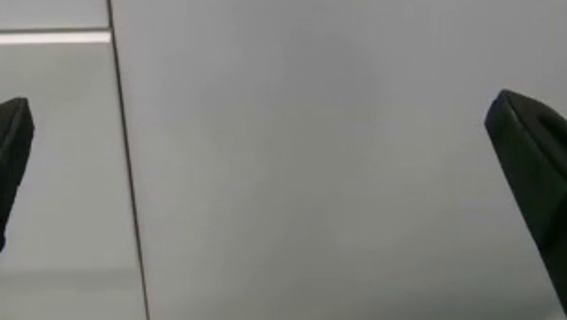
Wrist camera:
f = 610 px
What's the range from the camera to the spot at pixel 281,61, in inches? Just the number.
14.2

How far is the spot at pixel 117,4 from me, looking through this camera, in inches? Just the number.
12.6

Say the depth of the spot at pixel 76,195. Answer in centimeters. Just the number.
40.9

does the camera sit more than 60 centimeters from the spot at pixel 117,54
No

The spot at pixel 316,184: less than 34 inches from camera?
Yes

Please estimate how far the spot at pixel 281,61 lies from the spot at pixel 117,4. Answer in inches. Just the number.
4.0

